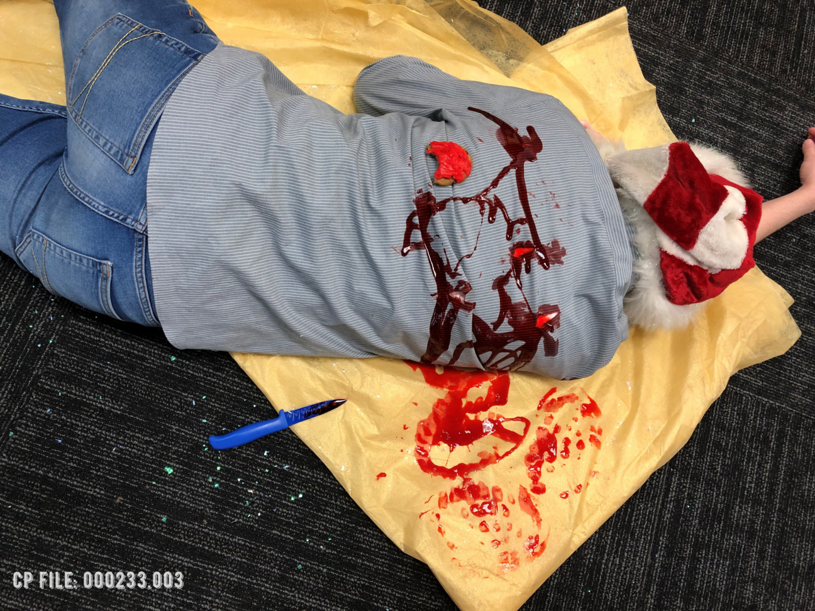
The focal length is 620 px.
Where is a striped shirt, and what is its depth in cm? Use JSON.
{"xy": [382, 223], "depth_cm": 77.4}
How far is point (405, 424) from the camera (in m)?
1.011
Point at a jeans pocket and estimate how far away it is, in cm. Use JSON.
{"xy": [126, 85], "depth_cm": 77.3}
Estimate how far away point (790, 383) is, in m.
1.173
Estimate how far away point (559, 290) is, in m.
0.798
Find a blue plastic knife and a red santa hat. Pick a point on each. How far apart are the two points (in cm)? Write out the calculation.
Blue plastic knife: pixel (271, 425), depth ≈ 97.4 cm
Red santa hat: pixel (683, 226), depth ≈ 77.5 cm
Difference in the image plane ≈ 62.4 cm
Depth difference = 97.4 - 77.5 = 19.9 cm
Total distance = √(difference in the image plane² + depth difference²) = √(62.4² + 19.9²) = 65.5 cm
